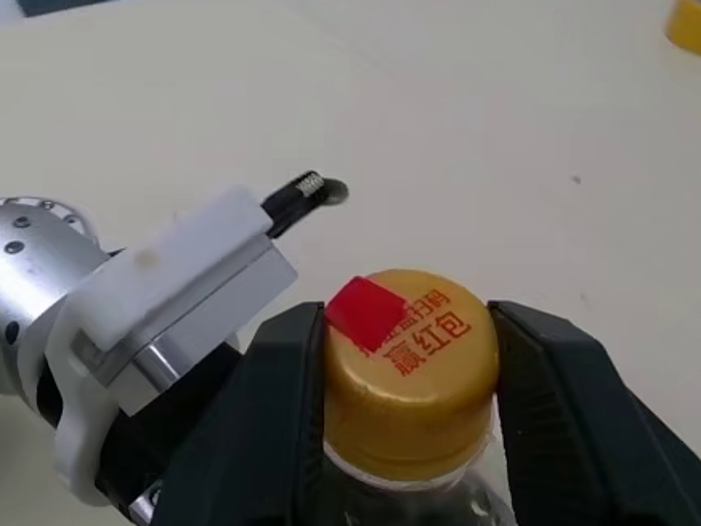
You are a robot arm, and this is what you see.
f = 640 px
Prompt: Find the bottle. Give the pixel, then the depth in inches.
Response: (400, 520), 4.6 inches

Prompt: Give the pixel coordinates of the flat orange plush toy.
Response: I don't see the flat orange plush toy anywhere in the frame.

